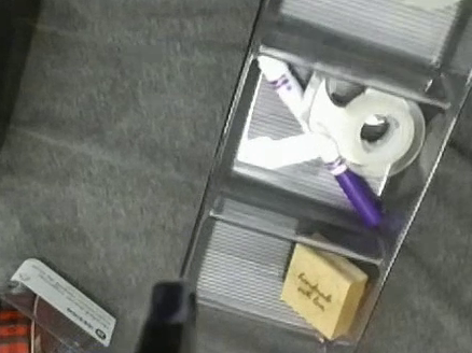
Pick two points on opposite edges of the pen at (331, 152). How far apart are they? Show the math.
Actual size ≈ 13.6 cm
Opposite edges: (265, 56), (380, 223)
Size in the image = sqrt((380 - 265)^2 + (223 - 56)^2) = 203 px
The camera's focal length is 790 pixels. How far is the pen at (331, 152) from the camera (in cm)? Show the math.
Depth = focal length * actual size / size in the image = 790 * 13.6 / 203 = 52.9 cm
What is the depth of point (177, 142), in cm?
53.7
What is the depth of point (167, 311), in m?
0.141
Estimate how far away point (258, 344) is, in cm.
61.0
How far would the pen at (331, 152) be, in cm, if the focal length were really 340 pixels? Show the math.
Depth = focal length * actual size / size in the image = 340 * 13.6 / 203 = 22.8 cm
